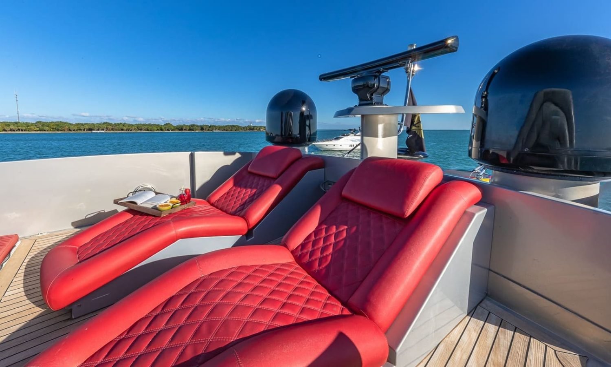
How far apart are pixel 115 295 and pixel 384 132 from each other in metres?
2.56

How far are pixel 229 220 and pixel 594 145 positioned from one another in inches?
86.8

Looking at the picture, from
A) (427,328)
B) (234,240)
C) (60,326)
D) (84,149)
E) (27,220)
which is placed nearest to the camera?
(427,328)

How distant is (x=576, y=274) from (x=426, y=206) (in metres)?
0.72

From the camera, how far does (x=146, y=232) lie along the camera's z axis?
1.88 meters

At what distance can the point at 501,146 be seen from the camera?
1.47 meters

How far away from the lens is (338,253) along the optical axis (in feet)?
5.19

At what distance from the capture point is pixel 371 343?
1.00 m

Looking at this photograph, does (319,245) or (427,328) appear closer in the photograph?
(427,328)

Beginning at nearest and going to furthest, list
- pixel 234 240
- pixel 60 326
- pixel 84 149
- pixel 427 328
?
1. pixel 427 328
2. pixel 60 326
3. pixel 234 240
4. pixel 84 149

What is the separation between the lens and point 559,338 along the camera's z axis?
1361 mm

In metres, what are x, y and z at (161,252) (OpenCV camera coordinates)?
(-0.99, 0.48, 1.89)

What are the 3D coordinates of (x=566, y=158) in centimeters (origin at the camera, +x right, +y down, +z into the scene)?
(121, -11, 127)

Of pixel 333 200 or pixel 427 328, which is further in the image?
pixel 333 200

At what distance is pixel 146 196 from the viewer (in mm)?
2553

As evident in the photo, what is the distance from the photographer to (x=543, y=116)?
129 cm

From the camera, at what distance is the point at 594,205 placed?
148 cm

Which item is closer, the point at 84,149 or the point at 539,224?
the point at 539,224

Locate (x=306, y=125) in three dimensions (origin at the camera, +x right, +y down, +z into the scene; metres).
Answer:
(0.01, -0.79, 3.72)

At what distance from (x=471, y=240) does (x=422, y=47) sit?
1674 millimetres

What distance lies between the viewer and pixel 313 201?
9.39 ft

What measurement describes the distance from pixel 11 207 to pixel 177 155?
5.51 feet

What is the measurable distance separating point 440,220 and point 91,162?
11.9ft
